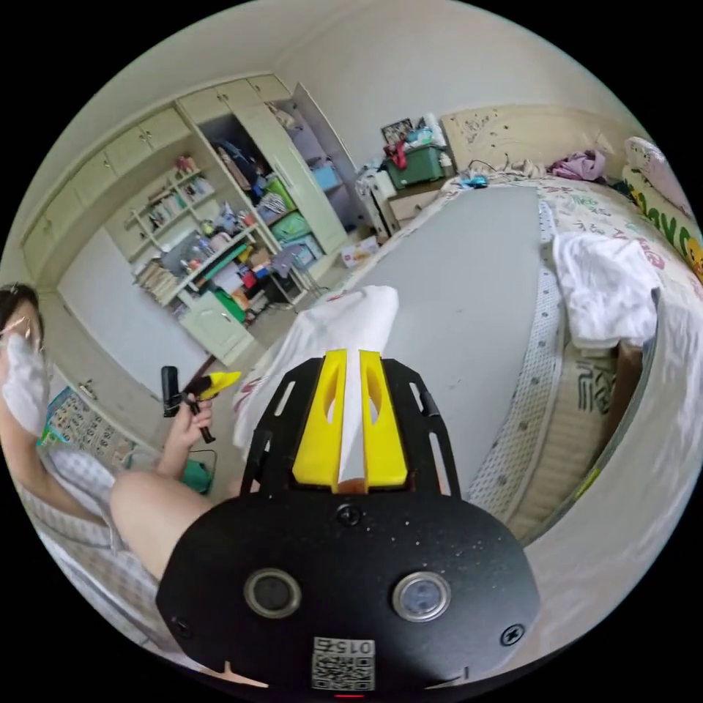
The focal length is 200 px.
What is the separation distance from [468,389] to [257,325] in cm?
224.7

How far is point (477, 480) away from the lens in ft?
0.509

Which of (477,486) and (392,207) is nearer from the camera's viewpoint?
(477,486)

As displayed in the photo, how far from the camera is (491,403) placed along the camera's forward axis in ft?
0.634

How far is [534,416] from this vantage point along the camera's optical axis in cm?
15.8

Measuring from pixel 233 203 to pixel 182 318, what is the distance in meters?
1.187

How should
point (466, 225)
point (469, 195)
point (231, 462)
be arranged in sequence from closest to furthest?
point (466, 225)
point (469, 195)
point (231, 462)

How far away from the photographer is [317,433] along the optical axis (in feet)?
0.235

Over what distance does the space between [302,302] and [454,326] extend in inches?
69.95

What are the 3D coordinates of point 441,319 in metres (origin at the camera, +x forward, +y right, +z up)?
(0.306, 0.140, 0.056)

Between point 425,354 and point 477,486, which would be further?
point 425,354

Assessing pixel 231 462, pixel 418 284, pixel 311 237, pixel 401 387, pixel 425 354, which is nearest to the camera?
pixel 401 387

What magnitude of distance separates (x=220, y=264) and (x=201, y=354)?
1.061m

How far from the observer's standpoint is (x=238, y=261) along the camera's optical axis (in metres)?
1.819

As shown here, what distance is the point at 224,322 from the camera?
5.394 feet

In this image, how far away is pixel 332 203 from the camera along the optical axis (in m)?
2.084

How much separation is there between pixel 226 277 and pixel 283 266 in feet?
2.652

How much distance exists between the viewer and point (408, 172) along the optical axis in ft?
4.058

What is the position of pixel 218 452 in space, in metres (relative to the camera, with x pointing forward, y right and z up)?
(1.129, -0.906, -0.659)

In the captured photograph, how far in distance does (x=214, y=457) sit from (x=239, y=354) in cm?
101.4

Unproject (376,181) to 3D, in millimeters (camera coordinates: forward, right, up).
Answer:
(1338, 200, 1434)

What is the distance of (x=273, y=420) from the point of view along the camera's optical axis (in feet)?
0.246

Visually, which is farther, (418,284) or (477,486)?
(418,284)
